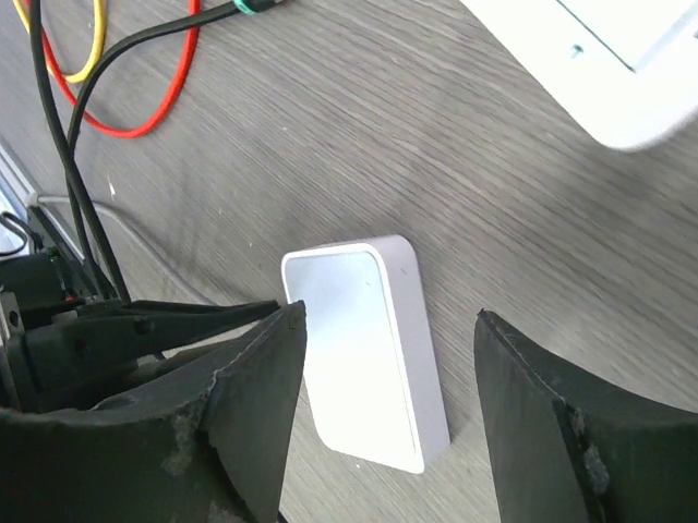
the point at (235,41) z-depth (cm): 26.3
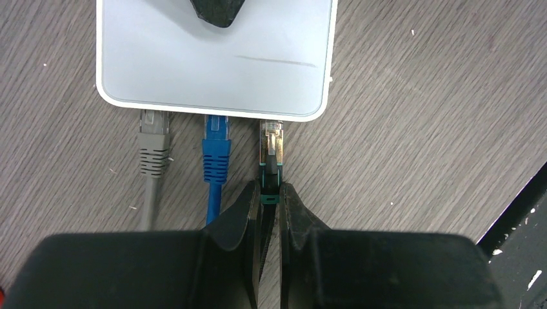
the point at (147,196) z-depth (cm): 14.6
